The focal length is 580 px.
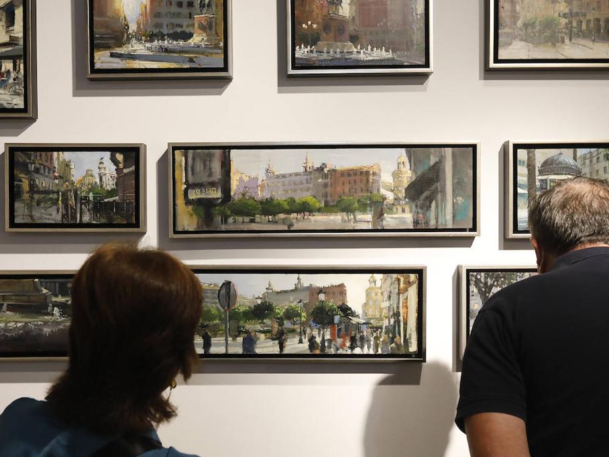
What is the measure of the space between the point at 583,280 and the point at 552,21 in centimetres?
99

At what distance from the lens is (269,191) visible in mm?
1751

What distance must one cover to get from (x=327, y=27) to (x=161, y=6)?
0.50 meters

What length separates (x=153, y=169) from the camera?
1750mm

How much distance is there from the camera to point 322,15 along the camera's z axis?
1.77 metres

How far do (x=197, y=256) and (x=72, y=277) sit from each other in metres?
0.39

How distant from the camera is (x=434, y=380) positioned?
5.86 ft

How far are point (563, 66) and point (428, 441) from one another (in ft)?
3.93

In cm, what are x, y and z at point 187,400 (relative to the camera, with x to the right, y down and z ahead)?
(-36, 52, 173)

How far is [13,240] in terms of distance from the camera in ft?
5.65

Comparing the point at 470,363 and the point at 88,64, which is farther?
the point at 88,64

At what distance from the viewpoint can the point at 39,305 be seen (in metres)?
1.70

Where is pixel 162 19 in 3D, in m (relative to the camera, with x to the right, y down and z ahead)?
(-0.42, -0.62, 1.73)

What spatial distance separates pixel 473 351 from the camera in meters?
1.20

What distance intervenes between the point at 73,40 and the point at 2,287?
2.55 ft

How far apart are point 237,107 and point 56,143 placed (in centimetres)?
55

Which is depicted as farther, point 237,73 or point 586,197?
point 237,73

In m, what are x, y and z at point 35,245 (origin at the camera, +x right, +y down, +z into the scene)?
(-0.82, 0.05, 1.73)

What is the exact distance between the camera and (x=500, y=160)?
5.98ft

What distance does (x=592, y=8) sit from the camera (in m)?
1.82

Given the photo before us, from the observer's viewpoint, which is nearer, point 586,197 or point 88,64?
point 586,197
